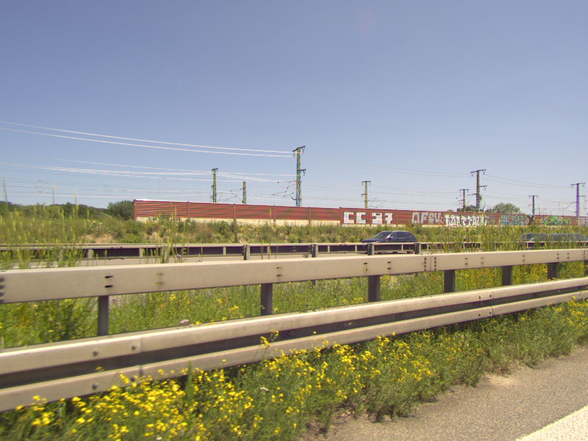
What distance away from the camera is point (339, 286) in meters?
5.59

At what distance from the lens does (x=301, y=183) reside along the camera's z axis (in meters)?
56.5

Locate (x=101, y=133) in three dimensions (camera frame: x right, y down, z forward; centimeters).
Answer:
(-2126, -920, 4094)

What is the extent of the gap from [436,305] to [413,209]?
2125 inches

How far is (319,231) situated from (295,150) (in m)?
17.8

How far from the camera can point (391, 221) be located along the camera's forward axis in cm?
5314

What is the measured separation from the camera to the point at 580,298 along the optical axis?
17.1 feet

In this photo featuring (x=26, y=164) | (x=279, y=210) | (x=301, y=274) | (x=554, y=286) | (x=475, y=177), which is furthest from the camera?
(x=475, y=177)

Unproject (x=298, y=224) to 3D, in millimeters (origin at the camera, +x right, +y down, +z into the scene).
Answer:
(403, 415, 42253)

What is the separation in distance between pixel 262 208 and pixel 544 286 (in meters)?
36.9

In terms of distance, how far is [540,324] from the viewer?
15.9 feet

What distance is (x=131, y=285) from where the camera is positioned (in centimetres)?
253

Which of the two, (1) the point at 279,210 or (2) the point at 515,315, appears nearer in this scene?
(2) the point at 515,315

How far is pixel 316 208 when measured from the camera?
4606 centimetres

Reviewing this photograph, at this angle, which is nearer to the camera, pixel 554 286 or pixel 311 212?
pixel 554 286

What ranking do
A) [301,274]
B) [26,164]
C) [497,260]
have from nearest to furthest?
[301,274], [497,260], [26,164]

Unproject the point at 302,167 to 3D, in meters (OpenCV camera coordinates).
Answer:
(1.14, -7.41, 55.18)

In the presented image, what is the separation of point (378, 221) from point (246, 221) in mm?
21131

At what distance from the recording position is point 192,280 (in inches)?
109

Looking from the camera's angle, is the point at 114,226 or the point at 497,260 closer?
the point at 497,260

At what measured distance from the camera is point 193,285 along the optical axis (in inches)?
110

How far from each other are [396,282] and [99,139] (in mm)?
44977

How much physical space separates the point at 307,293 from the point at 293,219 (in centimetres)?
3913
